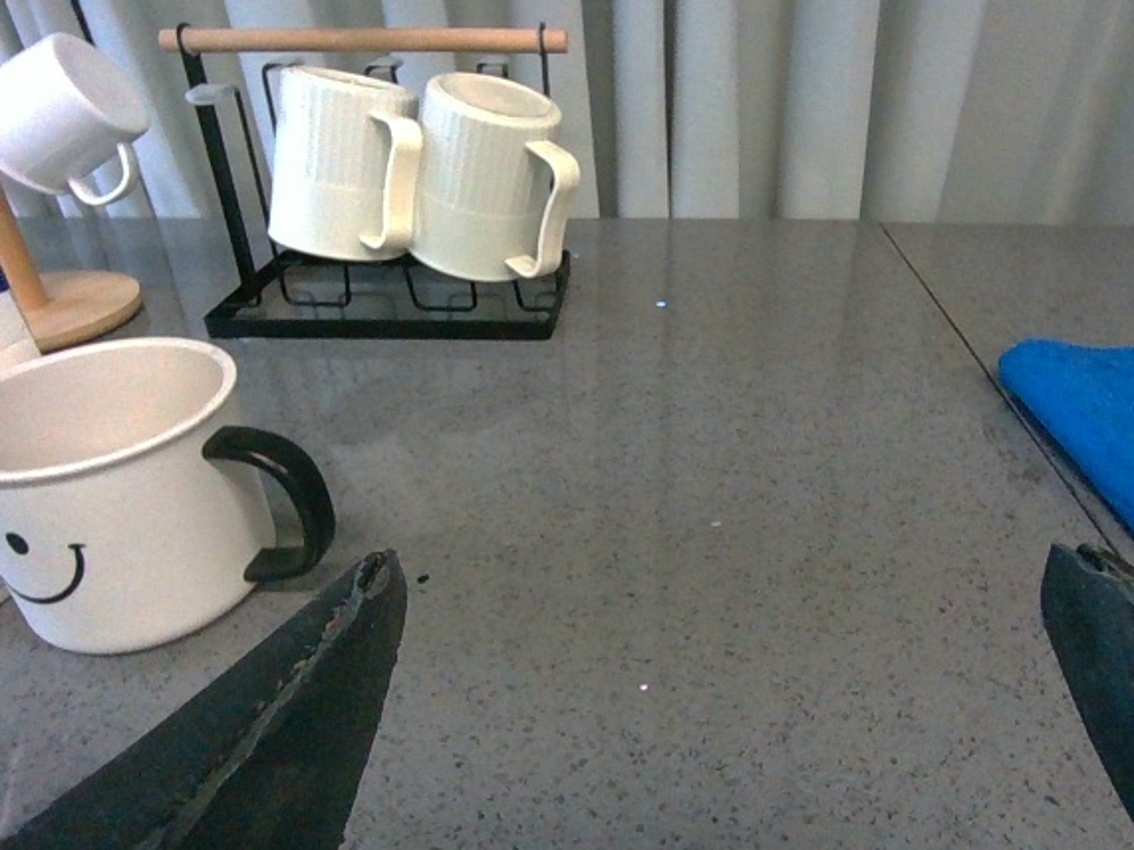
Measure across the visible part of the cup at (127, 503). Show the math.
Real size ≈ 12.0 cm
Edges: (96, 344), (156, 644)
Size in the image = sqrt((156 - 96)^2 + (644 - 344)^2) = 306 px
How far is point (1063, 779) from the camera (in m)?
0.249
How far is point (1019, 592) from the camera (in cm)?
31.9
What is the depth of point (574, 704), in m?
0.272
